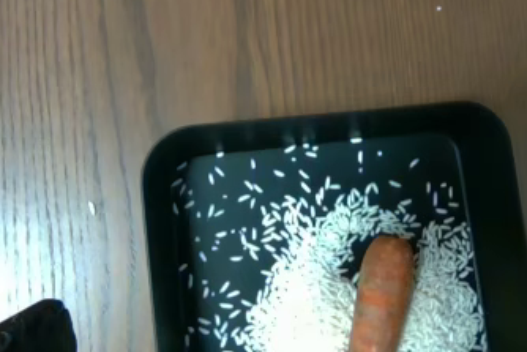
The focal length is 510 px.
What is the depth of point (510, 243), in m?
0.271
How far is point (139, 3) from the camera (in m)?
0.285
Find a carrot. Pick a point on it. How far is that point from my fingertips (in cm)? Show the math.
Where the fingertips would meet: pixel (301, 326), depth ≈ 9.5 cm
Carrot: pixel (388, 261), depth ≈ 26.0 cm
Ahead = object depth - fingertip depth = 26.0 - 9.5 = 16.5 cm
Right of the fingertips ≈ 4.3 cm
Down from the fingertips ≈ 2.5 cm
Total distance = √(ahead² + right² + down²) = √(16.5² + 4.3² + 2.5²) = 17.2 cm
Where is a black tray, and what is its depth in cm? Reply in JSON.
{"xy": [455, 133], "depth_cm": 29.7}
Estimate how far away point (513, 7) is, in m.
0.327
